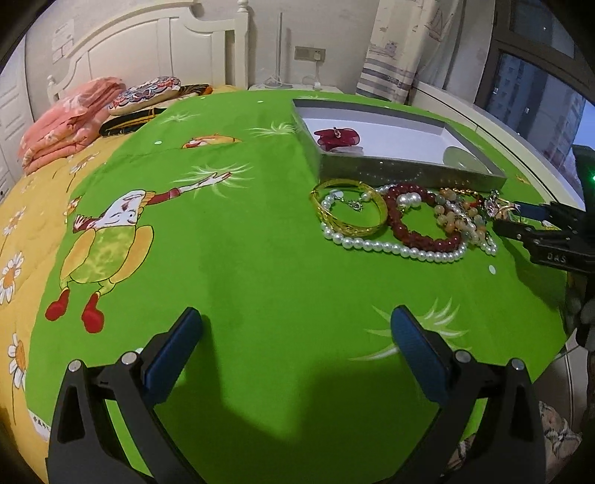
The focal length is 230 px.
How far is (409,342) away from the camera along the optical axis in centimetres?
9.0

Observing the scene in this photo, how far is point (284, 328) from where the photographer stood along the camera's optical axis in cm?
11.8

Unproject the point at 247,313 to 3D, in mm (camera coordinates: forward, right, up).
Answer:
(122, -27, -38)

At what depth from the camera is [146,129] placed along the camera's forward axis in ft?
0.91

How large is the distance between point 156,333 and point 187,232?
76mm

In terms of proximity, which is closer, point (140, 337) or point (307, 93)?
point (140, 337)

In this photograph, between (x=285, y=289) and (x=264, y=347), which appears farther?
(x=285, y=289)

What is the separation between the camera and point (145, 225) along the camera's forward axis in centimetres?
15.6

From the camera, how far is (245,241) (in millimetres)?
153

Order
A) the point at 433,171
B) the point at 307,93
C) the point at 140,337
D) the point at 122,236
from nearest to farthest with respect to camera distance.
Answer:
the point at 140,337 → the point at 122,236 → the point at 433,171 → the point at 307,93

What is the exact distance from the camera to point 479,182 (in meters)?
0.21

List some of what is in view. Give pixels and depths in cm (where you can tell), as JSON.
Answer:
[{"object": "green cloth", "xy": [260, 279], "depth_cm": 13.6}, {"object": "smooth gold bangle", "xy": [348, 212]}]

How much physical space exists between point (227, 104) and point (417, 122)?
34.2 cm

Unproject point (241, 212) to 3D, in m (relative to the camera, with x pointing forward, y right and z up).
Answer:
(0.171, -0.042, 0.025)

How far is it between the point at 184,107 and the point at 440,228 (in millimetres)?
462

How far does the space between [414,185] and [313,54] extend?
1299 mm

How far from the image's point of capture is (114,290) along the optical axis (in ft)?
0.39

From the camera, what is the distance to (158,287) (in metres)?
0.13
